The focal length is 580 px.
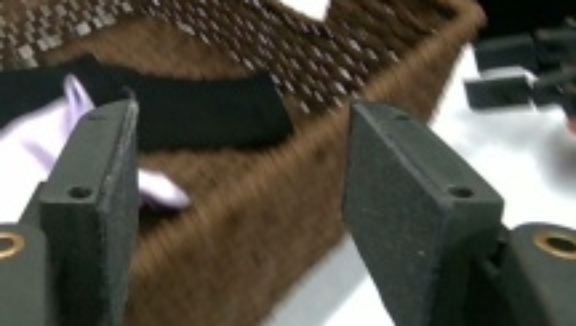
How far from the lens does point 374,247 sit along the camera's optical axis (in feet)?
0.320

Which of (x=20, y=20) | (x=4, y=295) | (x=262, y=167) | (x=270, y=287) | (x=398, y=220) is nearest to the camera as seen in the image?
(x=4, y=295)

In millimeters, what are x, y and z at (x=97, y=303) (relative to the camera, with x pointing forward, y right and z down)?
(73, -25, 18)

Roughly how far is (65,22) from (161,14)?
0.298ft

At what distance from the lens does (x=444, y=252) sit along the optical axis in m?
0.078

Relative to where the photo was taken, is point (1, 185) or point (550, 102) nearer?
point (1, 185)

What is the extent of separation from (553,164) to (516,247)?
1.359 feet

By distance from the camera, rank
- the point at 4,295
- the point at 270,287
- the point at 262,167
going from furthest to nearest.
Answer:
the point at 270,287 > the point at 262,167 > the point at 4,295

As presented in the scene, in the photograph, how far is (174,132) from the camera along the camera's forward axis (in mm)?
367

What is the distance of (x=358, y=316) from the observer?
1.033 feet

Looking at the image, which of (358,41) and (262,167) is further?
(358,41)

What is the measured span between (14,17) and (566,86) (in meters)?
0.360

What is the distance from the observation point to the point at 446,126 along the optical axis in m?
0.460

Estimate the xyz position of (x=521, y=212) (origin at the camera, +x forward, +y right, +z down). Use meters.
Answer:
(0.407, 0.146, 0.030)

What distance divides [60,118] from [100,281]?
10.34 inches

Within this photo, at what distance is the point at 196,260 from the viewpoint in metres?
0.188

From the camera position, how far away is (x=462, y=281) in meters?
0.080

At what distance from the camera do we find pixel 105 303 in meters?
0.074

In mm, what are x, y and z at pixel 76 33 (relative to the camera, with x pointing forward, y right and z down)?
(418, -162, -99)

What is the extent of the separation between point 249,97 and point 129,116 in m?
0.311

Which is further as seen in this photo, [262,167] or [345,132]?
[345,132]

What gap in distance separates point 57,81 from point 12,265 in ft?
1.000

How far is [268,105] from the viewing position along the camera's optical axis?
0.397 m
